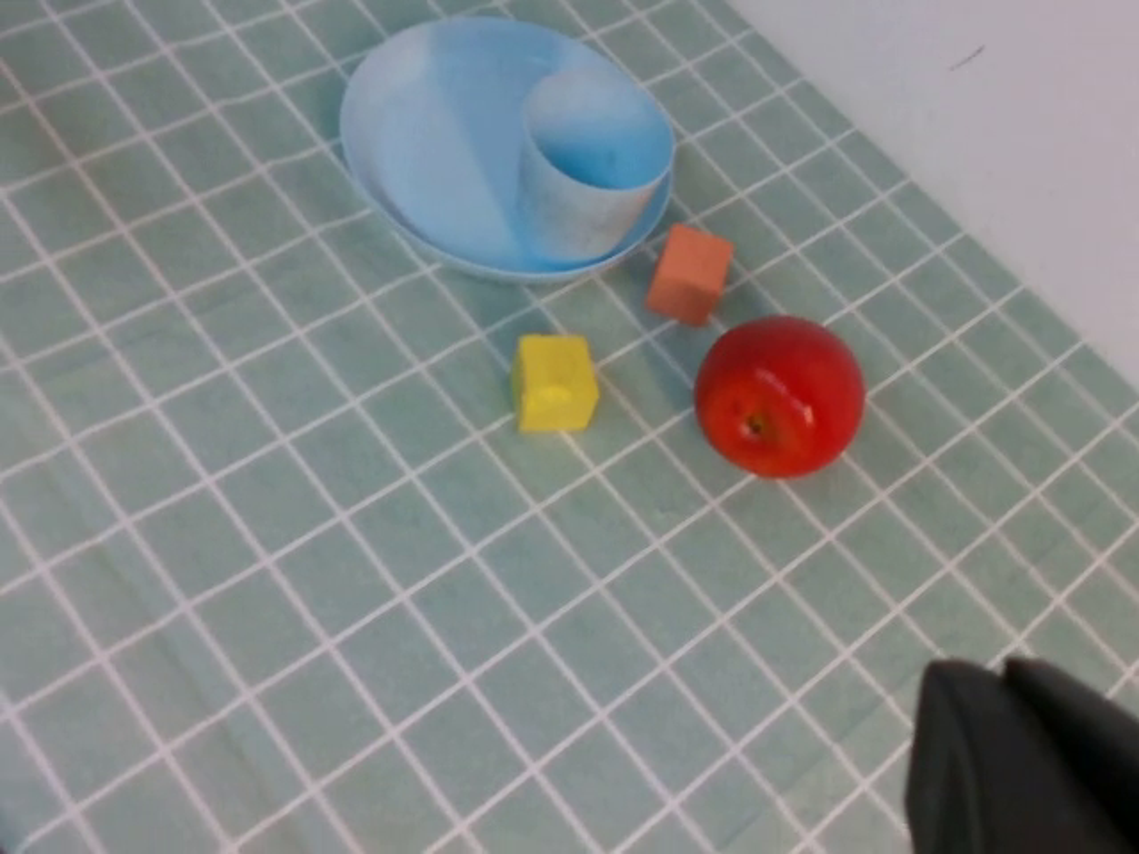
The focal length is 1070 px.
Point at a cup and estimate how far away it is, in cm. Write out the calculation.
Location: (586, 161)
Edge pixels: (590, 260), (602, 68)
Span in the image = sqrt((602 - 590)^2 + (260 - 68)^2) = 192 px
Actual span ≈ 10.4 cm
Distance = focal length * actual span / span in the image = 1070 * 10.4 / 192 = 58.0 cm
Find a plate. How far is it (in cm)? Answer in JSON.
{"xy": [426, 127], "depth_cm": 61.7}
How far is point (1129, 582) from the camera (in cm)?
57.7
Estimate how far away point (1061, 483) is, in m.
0.60
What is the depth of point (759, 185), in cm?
65.1
